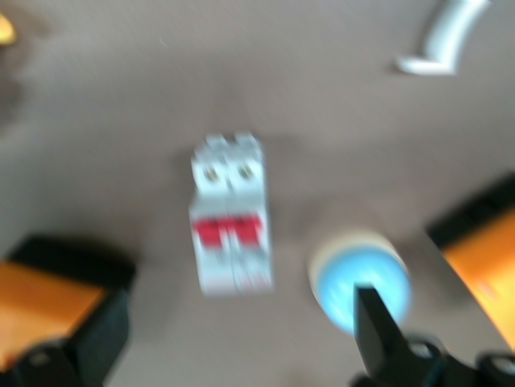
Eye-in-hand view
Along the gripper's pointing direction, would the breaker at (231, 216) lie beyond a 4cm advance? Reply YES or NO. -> NO.
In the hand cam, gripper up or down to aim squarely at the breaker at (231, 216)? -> Up.
